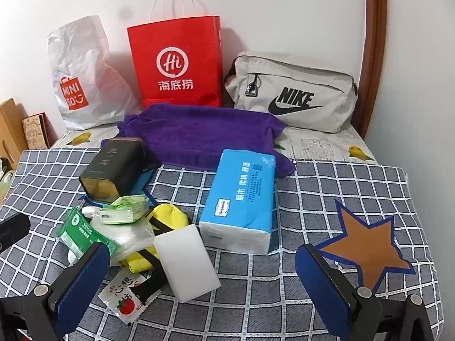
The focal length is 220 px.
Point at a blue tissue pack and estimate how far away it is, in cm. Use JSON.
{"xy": [236, 219], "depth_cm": 25.3}
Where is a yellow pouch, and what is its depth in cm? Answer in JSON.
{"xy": [169, 214], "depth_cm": 30.2}
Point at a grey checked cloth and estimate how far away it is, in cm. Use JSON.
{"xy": [254, 337], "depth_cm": 18.2}
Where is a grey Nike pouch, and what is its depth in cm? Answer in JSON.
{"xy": [309, 94], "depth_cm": 46.5}
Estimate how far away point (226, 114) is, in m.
0.532
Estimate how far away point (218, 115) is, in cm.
54.0
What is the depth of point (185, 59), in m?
0.488
